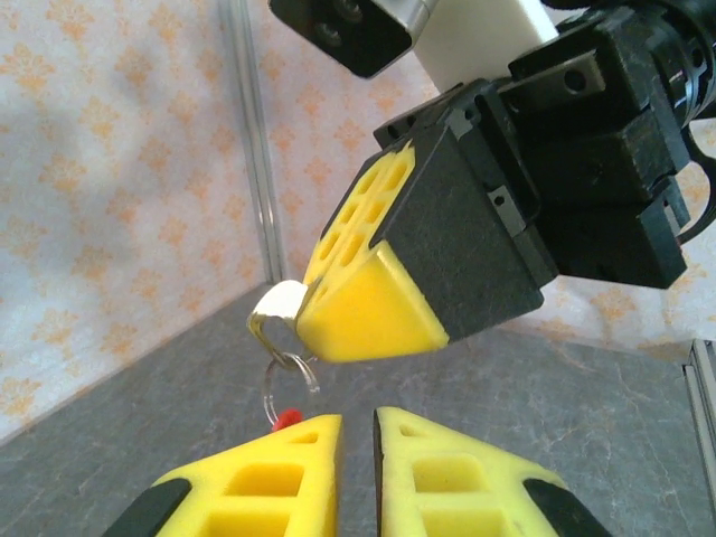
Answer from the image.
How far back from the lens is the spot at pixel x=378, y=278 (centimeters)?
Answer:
11 centimeters from the camera.
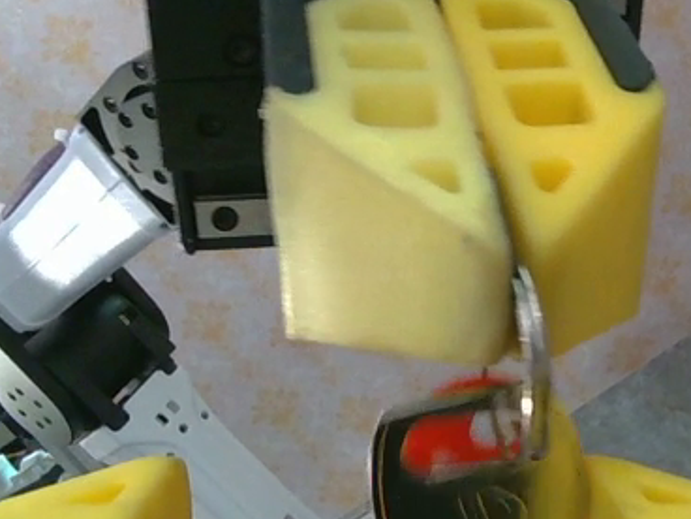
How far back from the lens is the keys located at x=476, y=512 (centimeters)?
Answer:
8 centimeters from the camera.
